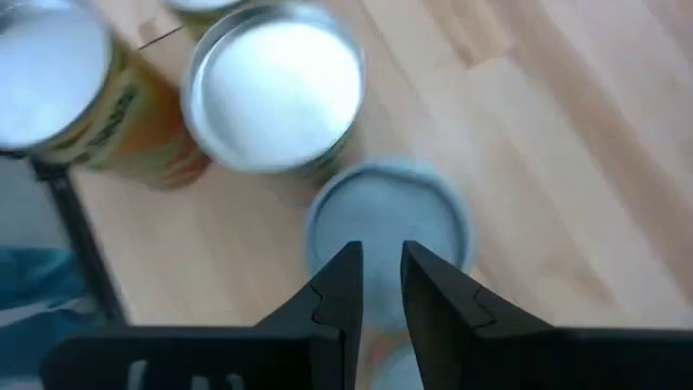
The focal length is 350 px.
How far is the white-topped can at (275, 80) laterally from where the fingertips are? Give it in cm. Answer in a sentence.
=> Taken left-right from the claw, the white-topped can at (275, 80) is located 4.0 centimeters left.
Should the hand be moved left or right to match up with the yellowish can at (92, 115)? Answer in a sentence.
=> Compared with the jaws, the yellowish can at (92, 115) is off to the left.
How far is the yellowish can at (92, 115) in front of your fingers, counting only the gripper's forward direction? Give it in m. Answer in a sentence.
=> Ignoring sideways offset, the yellowish can at (92, 115) is ahead of the fingertips along the gripper's pointing direction by 0.048 meters.
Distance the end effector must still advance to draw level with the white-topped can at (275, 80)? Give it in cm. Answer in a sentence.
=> The approach-axis offset between the TCP and the white-topped can at (275, 80) is 4.4 centimeters.
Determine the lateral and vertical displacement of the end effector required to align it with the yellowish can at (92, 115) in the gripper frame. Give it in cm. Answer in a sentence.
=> The alignment correction needed for the yellowish can at (92, 115) in the gripper's frame is 11.6 centimeters left and 3.7 centimeters up.
